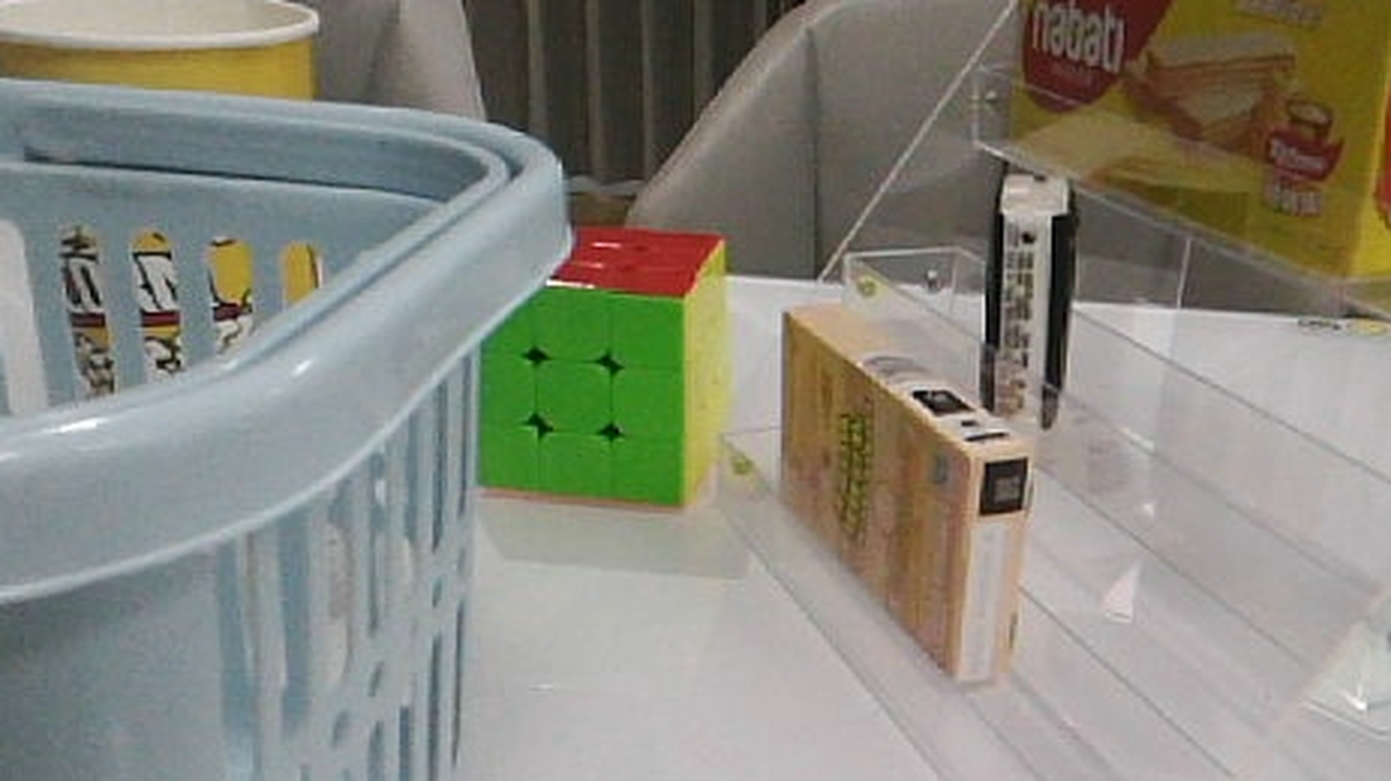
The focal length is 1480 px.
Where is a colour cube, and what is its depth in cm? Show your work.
Location: (605, 373)
Edge pixels: (605, 229), (605, 497)
Size in pixels = 497 - 229 = 268 px
True size: about 11.4 cm
Distance from the camera = focal length * true size / size in pixels = 1480 * 11.4 / 268 = 63.0 cm
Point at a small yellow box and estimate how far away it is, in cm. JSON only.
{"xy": [1266, 79], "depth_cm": 43.8}
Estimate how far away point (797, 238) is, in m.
1.08
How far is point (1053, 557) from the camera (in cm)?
57.9
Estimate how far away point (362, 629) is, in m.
0.29
